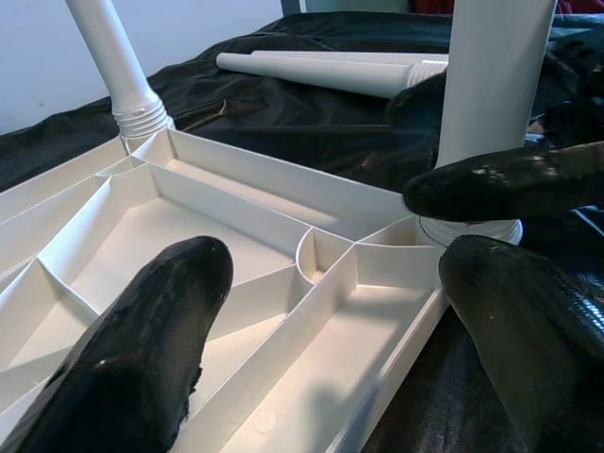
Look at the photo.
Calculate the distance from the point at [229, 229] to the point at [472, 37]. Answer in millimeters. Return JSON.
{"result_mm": 197}

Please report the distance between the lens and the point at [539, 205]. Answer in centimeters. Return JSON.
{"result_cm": 14.8}

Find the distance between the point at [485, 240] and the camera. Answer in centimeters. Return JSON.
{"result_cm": 9.4}

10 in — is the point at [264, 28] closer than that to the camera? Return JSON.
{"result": false}

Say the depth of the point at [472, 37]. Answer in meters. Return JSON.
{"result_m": 0.160}

